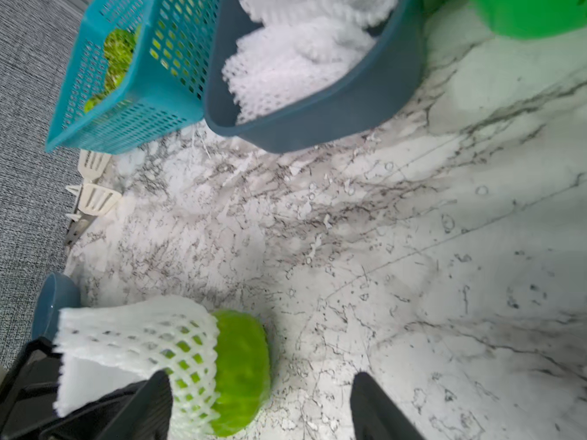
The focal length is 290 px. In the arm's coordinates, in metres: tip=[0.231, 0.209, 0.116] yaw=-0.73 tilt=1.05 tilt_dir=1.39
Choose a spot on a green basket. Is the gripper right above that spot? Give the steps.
Green basket: pixel (530, 4)
Going straight down, the gripper lands at: (391, 373)
Offset right in the image ≈ 0.100 m
Offset up in the image ≈ 0.148 m
Image right, in the arm's axes = (cos(yaw), sin(yaw)) = (cos(-0.73), sin(-0.73)) = (0.745, -0.667)
Image up, in the arm's axes = (-sin(yaw), cos(yaw)) = (0.667, 0.745)
Move = offset right × image right + offset up × image up = 0.100 × (0.745, -0.667) + 0.148 × (0.667, 0.745) = (0.173, 0.044) m
Goal = tip + move = (0.231, 0.209) + (0.173, 0.044) = (0.404, 0.253) m
Distance to move = √(0.173² + 0.044²) = 0.179 m
Lined up (within 0.02 m)? 0.179 ≥ 0.02, so no
